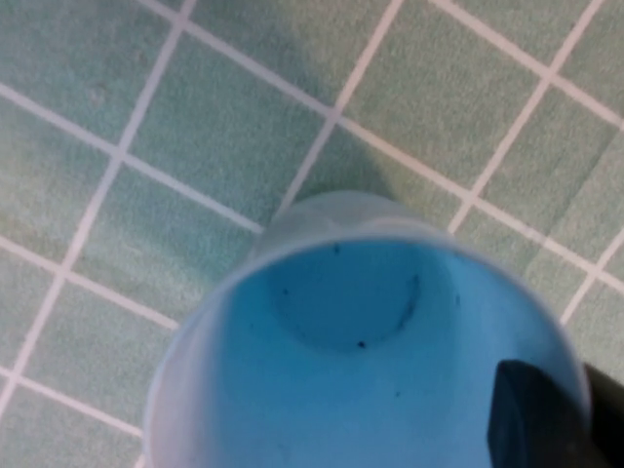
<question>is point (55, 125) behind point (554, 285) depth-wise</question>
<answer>nope</answer>
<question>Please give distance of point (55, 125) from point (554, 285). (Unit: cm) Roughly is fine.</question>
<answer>17 cm</answer>
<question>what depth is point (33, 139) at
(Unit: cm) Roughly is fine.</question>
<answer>17 cm</answer>
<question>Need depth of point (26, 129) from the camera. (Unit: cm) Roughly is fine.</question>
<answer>17 cm</answer>
